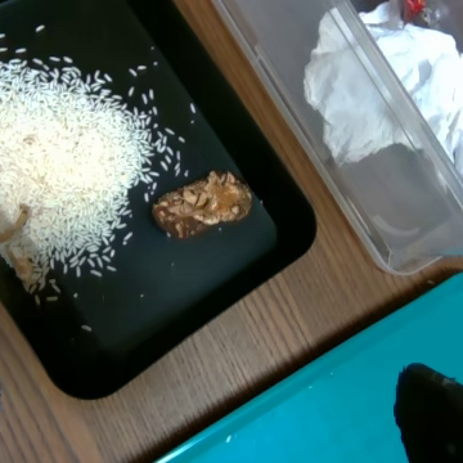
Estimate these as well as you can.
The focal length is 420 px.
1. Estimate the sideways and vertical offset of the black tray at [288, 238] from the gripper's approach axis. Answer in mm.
Shift 62 millimetres to the right and 59 millimetres down.
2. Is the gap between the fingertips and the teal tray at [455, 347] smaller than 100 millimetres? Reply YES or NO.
NO
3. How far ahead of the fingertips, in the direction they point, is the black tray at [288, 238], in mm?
Around 189 millimetres forward.
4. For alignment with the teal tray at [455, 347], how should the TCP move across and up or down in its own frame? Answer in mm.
The sideways and vertical offset from the gripper's axis to the teal tray at [455, 347] is 195 millimetres to the right and 145 millimetres down.
